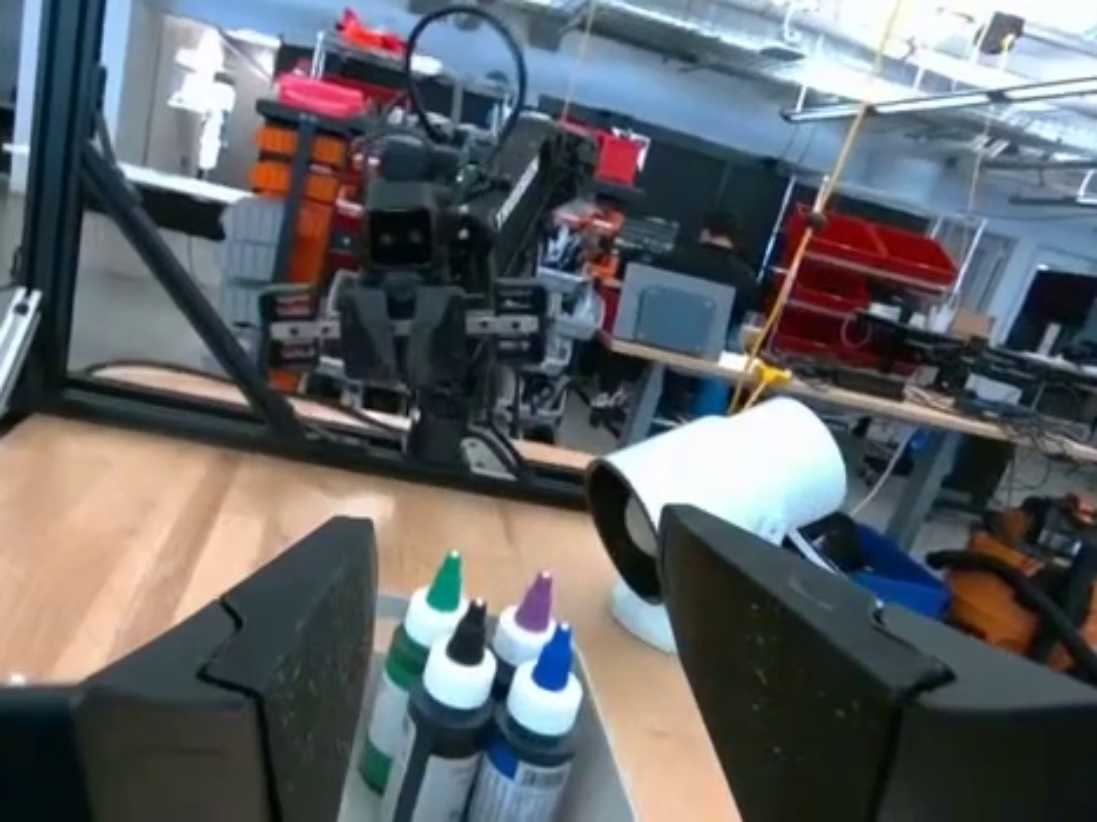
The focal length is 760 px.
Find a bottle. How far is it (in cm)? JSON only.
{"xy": [447, 724], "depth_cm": 29.0}
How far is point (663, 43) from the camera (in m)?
4.630
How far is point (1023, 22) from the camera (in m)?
4.047
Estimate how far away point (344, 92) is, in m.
2.374
